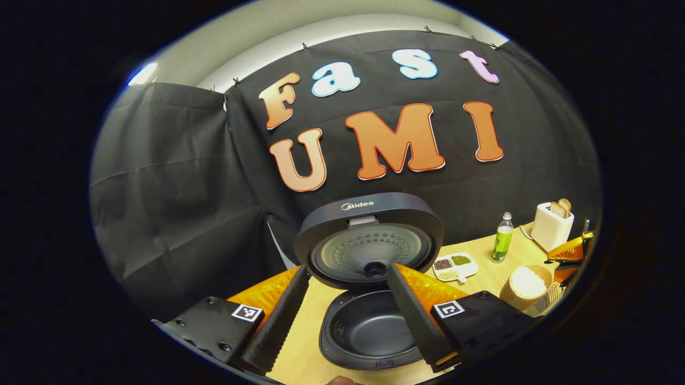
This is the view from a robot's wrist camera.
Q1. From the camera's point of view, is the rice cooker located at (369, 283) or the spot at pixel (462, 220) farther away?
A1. spot at pixel (462, 220)

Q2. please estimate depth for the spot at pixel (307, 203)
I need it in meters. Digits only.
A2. 0.882

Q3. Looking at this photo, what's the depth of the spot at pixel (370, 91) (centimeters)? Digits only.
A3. 61.1

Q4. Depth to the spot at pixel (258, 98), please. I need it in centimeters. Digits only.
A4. 80.2

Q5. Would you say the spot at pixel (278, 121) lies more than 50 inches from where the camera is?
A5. no

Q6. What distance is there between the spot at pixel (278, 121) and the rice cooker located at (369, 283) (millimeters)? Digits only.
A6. 918

